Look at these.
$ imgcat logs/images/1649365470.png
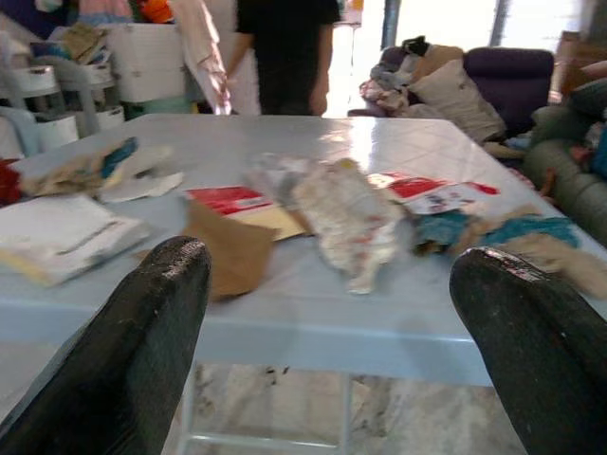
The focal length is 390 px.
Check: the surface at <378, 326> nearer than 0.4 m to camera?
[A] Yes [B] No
[A]
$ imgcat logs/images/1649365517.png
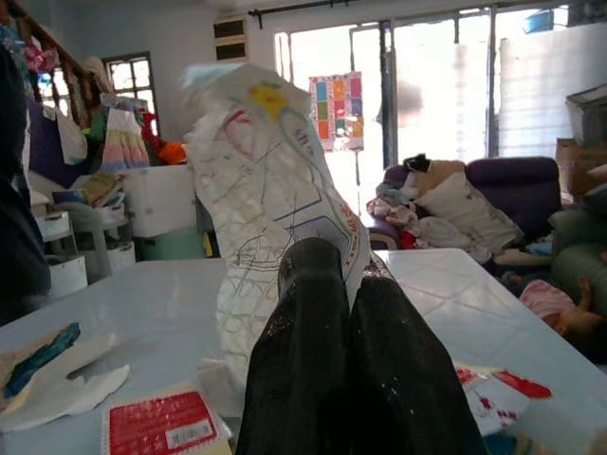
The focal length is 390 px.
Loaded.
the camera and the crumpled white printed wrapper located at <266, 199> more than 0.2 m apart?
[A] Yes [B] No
[B]
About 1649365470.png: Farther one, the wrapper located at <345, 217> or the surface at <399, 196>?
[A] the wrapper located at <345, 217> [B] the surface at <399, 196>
[B]
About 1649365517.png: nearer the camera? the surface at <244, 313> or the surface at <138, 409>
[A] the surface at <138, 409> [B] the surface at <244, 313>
[B]
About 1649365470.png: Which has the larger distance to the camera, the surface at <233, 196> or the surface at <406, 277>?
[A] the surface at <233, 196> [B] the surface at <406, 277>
[A]
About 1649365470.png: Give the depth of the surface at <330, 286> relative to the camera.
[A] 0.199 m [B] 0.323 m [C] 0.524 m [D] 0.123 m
[B]
